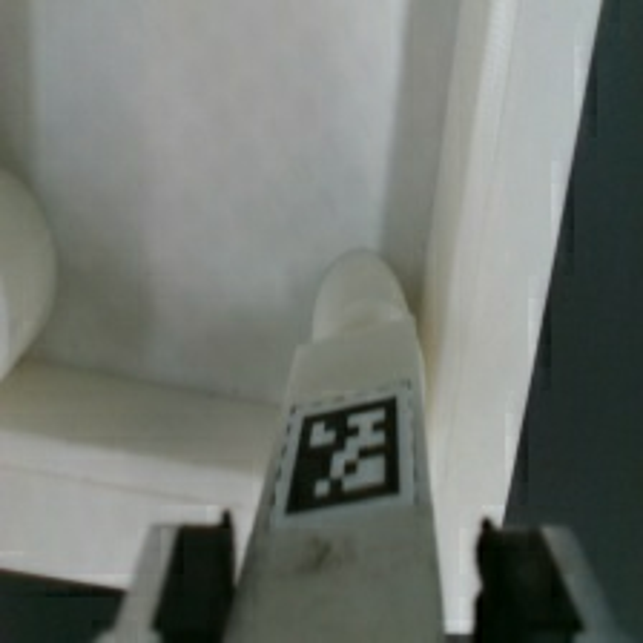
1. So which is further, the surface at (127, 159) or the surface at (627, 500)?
surface at (627, 500)
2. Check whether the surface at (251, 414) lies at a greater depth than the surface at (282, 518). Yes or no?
Yes
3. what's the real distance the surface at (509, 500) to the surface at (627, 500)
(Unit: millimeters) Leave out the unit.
48
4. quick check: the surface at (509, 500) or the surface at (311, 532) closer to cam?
surface at (311, 532)
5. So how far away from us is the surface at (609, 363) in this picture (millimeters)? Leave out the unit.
168
